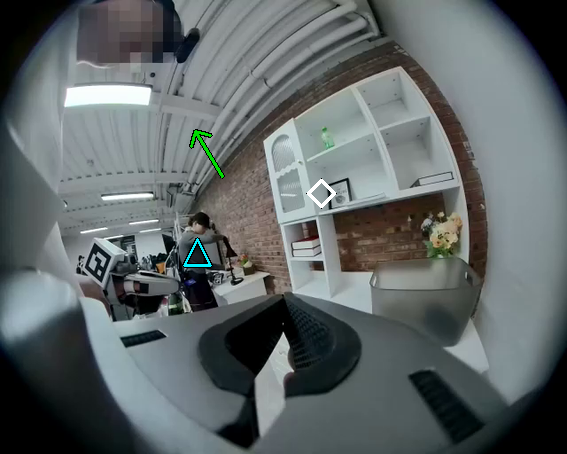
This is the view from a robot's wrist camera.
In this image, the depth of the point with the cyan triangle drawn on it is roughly 1.19 m.
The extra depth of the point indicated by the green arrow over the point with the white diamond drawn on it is 0.76 m.
